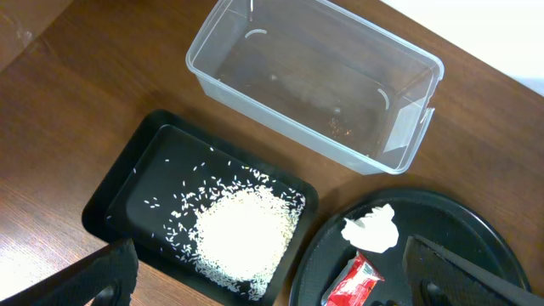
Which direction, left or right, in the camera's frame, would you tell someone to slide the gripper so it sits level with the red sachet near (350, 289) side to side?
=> Right
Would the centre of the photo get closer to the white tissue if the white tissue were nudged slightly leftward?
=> Yes
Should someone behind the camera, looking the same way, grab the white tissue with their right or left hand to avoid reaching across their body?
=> Right
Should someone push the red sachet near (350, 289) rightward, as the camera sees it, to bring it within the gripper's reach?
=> No
